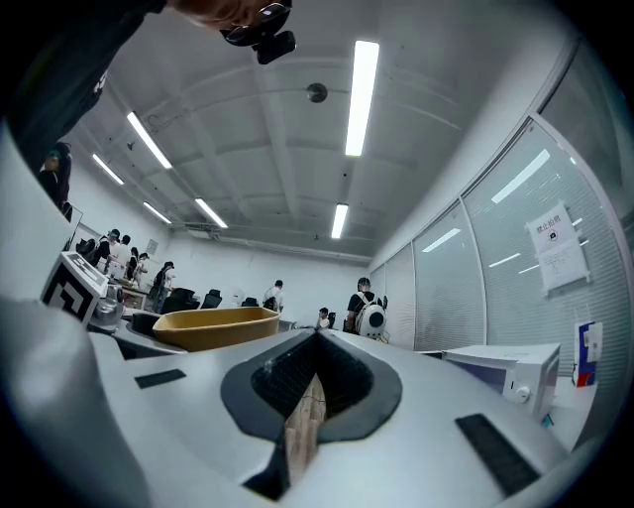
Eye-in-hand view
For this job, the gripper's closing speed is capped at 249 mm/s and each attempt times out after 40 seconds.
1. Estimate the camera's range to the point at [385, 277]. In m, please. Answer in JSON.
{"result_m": 2.94}
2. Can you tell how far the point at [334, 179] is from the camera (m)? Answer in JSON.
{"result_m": 2.87}
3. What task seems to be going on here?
Handling objects with a gripper
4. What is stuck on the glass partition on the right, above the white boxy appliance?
White paper with printing is stuck on the glass partition.
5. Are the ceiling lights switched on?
Yes, the ceiling lights are on.
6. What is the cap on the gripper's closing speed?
249 mm/s
